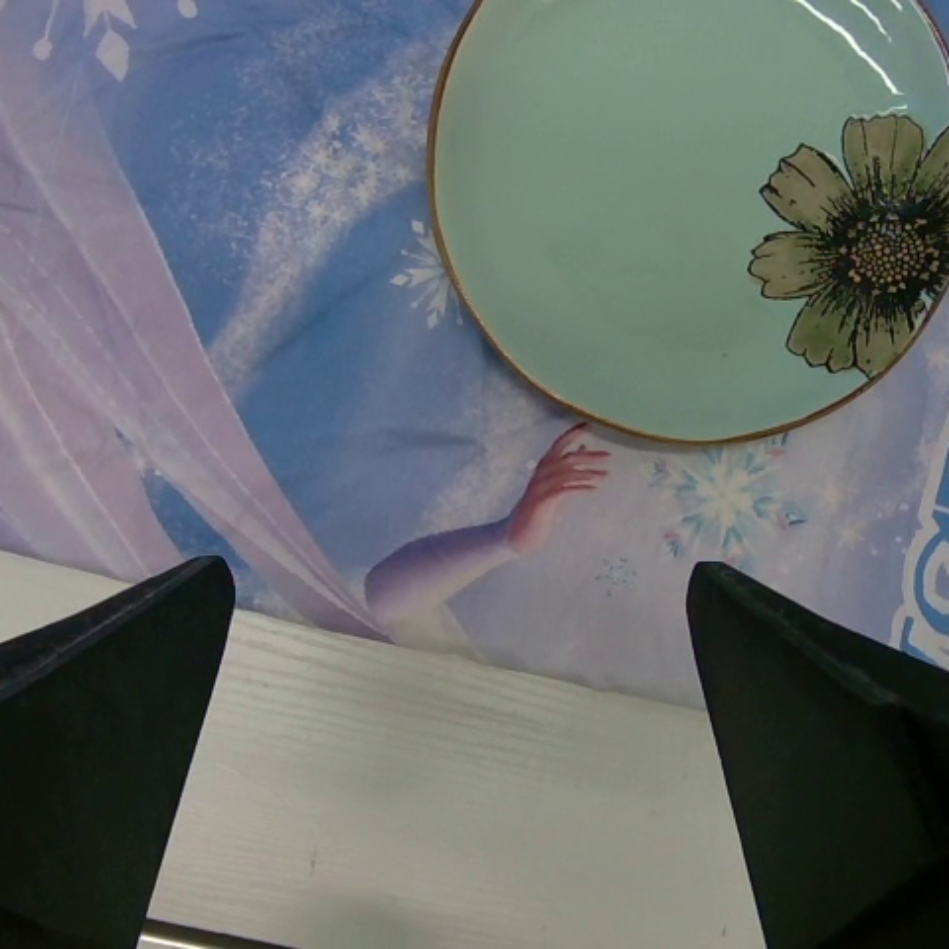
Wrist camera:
(1) how far is the hand from the plate @ x=700, y=202 at the finger tips
(in centimetres) Number only.
Solution: 20.4
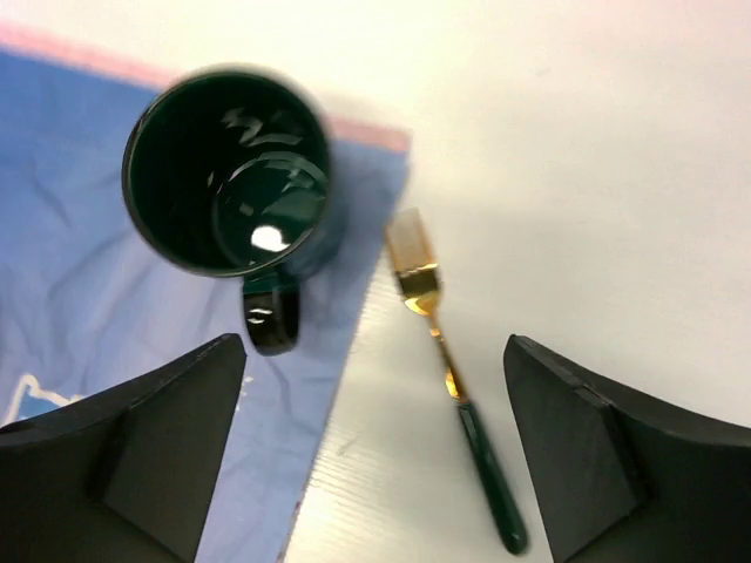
(2) how far is the hand from the dark green glossy round mug @ x=230, y=194 at the finger tips
(in centimetres) Number only.
Solution: 15.5
